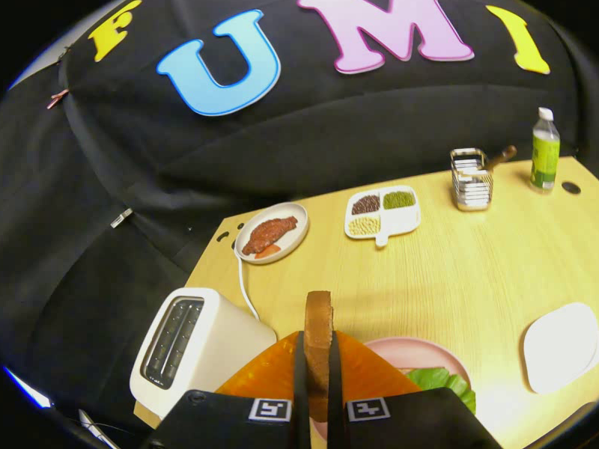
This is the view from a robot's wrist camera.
how wide is the white tray near (399, 218), more than 6 centimeters?
yes

Judging from the image, how far is the pink plate near (406, 351) from the toaster near (206, 336) (cm)?
approximately 23.5 centimeters

